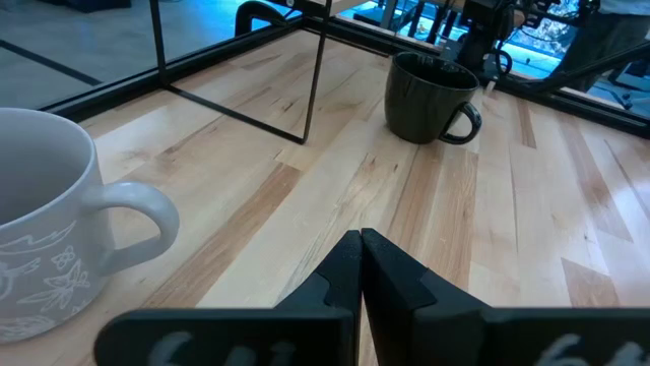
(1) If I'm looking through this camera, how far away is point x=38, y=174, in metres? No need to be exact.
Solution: The depth is 0.20 m.
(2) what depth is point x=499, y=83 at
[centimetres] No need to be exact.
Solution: It's about 67 cm away.
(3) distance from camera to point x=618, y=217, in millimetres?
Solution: Depth: 395 mm.
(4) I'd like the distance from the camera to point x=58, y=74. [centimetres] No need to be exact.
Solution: Around 200 cm.
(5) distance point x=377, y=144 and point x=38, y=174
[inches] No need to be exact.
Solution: Approximately 13 in.
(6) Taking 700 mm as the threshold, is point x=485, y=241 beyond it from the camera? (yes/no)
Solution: no
